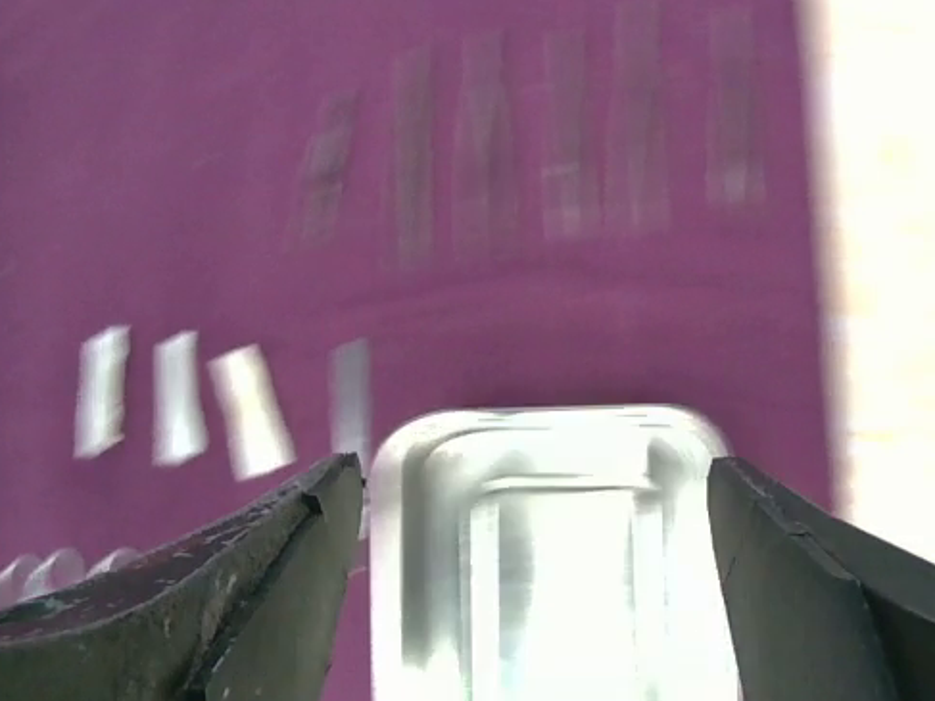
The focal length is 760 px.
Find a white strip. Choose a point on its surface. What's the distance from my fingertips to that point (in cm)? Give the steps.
Where the fingertips would meet: pixel (535, 473), depth: about 14.9 cm
White strip: pixel (258, 436), depth: about 42.3 cm
Ahead = object depth - fingertip depth = 42.3 - 14.9 = 27.4 cm
Right of the fingertips: about -16.3 cm
Down from the fingertips: about 1.7 cm
Straight-line distance = sqrt(ahead^2 + right^2 + down^2) = sqrt(27.4^2 + (-16.3)^2 + 1.7^2) = 31.9 cm
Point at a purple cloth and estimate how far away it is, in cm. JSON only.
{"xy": [143, 75], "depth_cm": 47.4}
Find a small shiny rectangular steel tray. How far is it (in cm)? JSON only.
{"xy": [557, 676], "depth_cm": 37.5}
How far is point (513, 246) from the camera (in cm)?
41.1
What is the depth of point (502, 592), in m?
0.387
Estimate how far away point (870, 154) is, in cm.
38.5
